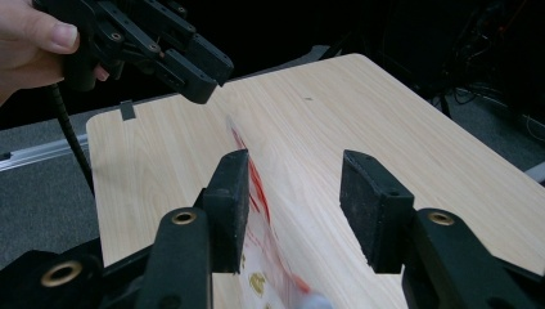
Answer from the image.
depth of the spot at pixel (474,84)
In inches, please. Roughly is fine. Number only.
66

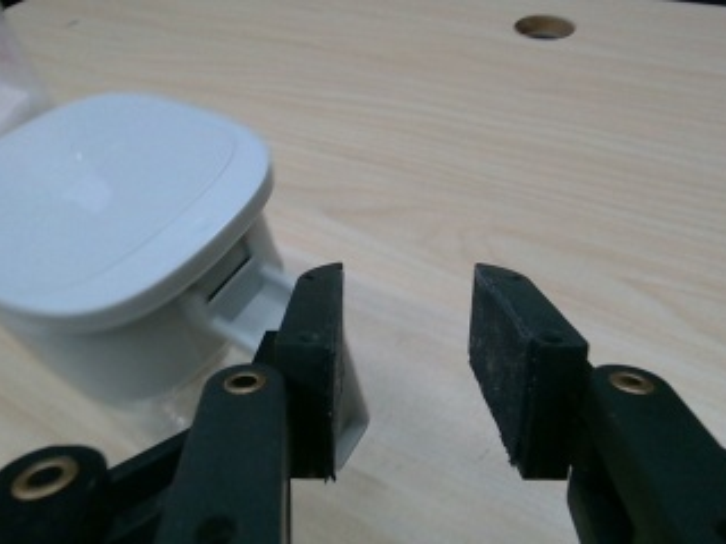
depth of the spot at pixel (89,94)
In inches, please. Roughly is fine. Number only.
15

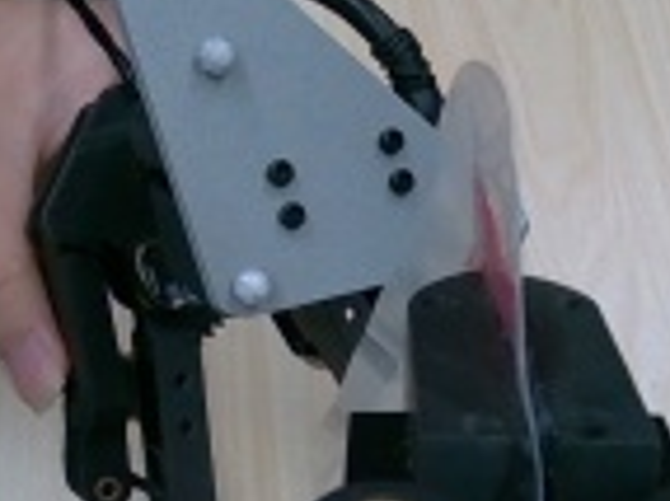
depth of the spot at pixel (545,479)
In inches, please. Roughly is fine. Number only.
3

